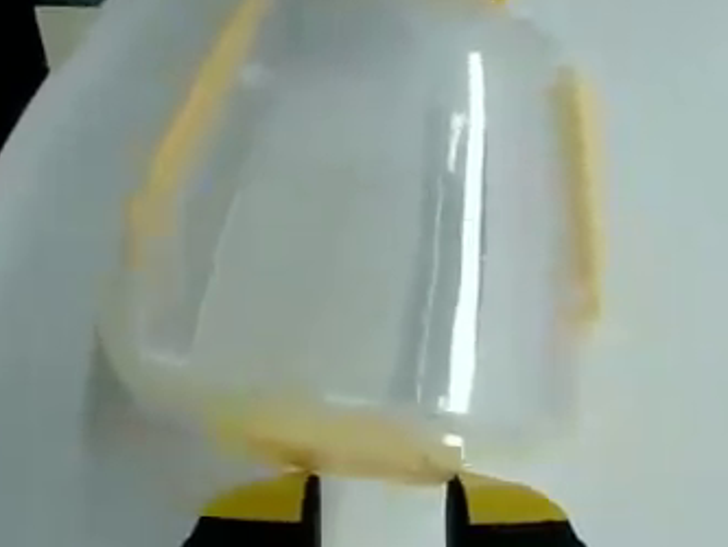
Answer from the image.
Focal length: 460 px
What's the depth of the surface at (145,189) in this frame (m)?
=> about 0.206 m
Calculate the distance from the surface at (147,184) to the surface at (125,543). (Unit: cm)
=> about 16.5 cm
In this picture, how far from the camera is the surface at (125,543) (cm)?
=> about 14.8 cm
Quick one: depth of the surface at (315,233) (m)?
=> about 0.212 m
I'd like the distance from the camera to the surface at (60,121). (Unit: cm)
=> about 21.2 cm
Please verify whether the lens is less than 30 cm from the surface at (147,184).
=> yes
